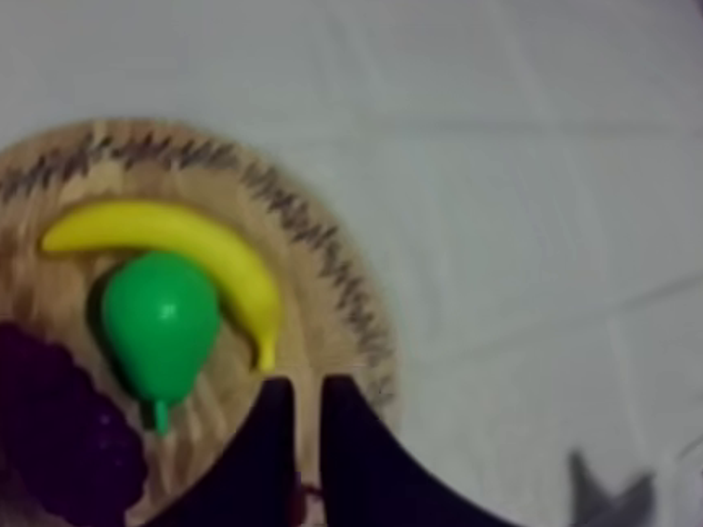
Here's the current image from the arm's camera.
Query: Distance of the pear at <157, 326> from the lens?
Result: Measured from the camera, the pear at <157, 326> is 32.0 centimetres away.
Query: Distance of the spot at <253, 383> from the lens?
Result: Measured from the camera, the spot at <253, 383> is 39.5 centimetres away.
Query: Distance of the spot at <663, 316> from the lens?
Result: Measured from the camera, the spot at <663, 316> is 60.7 centimetres away.
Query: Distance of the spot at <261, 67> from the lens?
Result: Measured from the camera, the spot at <261, 67> is 46.2 centimetres away.
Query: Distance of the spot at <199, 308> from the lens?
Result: Measured from the camera, the spot at <199, 308> is 33.3 centimetres away.
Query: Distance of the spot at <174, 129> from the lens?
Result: Measured from the camera, the spot at <174, 129> is 40.5 centimetres away.
